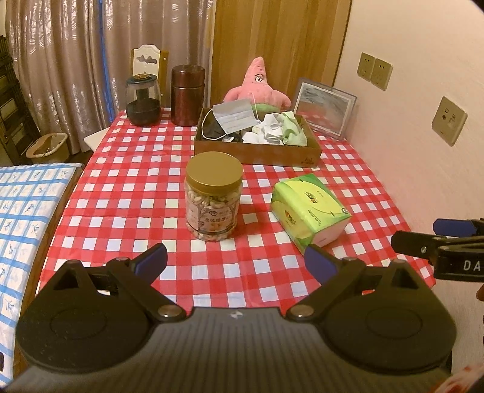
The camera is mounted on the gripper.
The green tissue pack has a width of 11 cm.
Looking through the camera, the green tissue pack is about 37 cm away.
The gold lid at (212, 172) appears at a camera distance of 35 cm.
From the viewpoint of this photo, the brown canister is 61 cm away.
